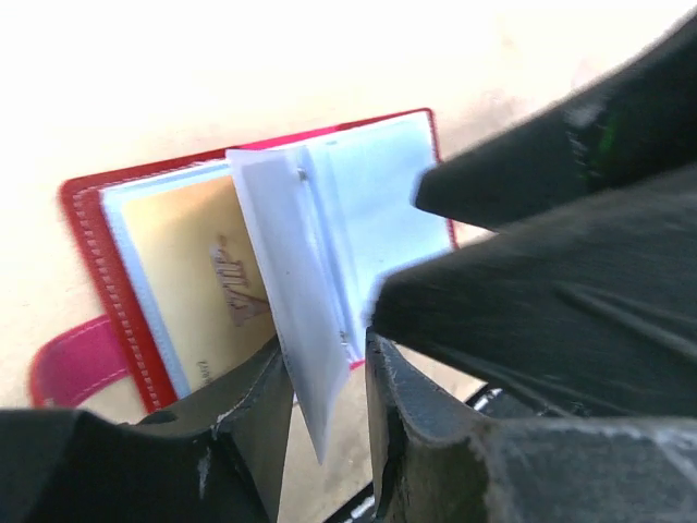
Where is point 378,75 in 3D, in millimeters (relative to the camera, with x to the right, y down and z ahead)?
(11, -86, 191)

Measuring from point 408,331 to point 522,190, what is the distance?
0.070m

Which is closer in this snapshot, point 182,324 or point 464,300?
point 464,300

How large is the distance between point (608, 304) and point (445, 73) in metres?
0.182

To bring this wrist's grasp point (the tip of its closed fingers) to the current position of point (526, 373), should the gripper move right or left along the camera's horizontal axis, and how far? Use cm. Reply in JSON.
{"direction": "right", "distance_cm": 4.1}

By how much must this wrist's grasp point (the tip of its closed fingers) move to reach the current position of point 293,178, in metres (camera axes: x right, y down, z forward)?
(-0.015, -0.058, 0.012)

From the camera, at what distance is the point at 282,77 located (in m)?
0.163

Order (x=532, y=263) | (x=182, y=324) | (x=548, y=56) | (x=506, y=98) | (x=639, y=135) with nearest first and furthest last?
(x=532, y=263) < (x=639, y=135) < (x=182, y=324) < (x=506, y=98) < (x=548, y=56)

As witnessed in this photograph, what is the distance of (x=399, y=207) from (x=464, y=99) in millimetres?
81

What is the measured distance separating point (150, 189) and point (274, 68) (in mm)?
67

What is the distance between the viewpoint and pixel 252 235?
115 mm

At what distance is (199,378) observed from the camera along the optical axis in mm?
150

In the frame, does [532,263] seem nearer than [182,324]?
Yes

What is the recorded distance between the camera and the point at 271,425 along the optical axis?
0.095m

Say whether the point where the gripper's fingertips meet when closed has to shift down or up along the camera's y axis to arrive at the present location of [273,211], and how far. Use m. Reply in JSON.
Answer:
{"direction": "up", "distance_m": 0.041}

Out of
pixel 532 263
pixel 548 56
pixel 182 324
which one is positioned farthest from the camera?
pixel 548 56

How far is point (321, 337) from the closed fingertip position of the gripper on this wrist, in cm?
0.8

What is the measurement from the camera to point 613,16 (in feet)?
1.049

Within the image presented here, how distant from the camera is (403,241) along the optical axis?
0.196 meters

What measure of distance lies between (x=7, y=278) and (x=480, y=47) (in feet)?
0.780

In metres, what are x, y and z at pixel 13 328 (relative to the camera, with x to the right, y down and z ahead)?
(-0.098, 0.018, 0.120)

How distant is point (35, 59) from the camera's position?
0.119 meters

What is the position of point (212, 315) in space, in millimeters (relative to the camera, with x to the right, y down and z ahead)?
(-50, 18, 149)

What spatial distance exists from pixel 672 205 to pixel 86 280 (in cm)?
14.6

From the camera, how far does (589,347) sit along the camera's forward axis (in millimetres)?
73

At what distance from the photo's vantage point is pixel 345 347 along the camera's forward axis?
186 millimetres

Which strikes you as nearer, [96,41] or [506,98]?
[96,41]
